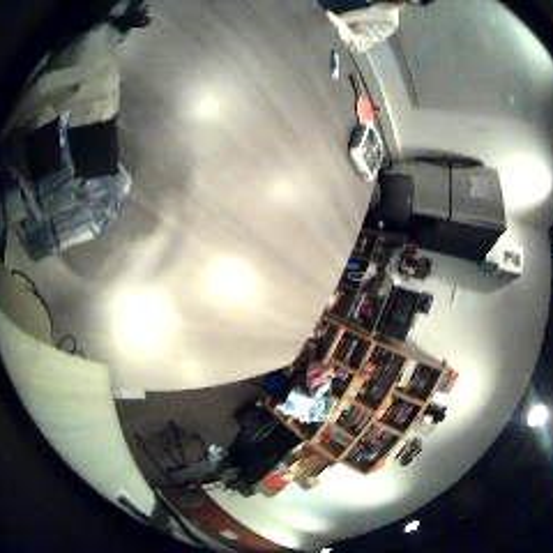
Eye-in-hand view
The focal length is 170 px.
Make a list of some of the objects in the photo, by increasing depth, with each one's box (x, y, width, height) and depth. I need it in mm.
- red object: [357, 94, 21, 30]; 525 mm
- red object: [306, 362, 30, 30]; 1158 mm

